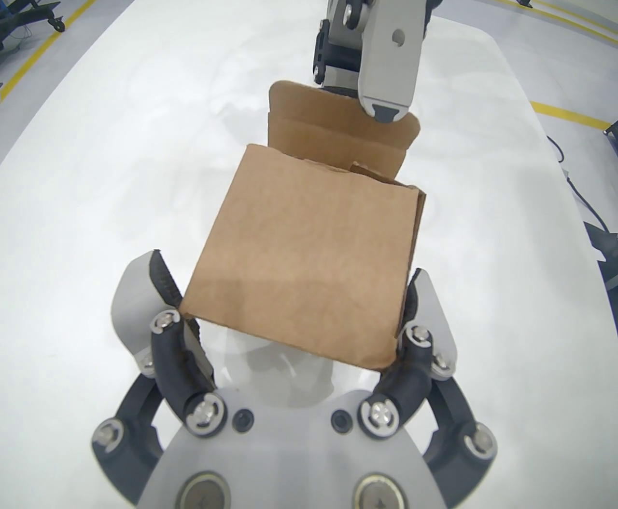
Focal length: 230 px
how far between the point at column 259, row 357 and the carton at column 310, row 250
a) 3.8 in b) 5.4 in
a

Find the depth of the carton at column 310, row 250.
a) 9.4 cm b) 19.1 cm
a

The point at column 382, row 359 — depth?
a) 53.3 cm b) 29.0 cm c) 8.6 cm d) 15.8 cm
c

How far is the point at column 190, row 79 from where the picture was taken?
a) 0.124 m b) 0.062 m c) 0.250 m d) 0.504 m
c

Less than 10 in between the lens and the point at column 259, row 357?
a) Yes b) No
a

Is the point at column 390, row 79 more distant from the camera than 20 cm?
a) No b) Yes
a

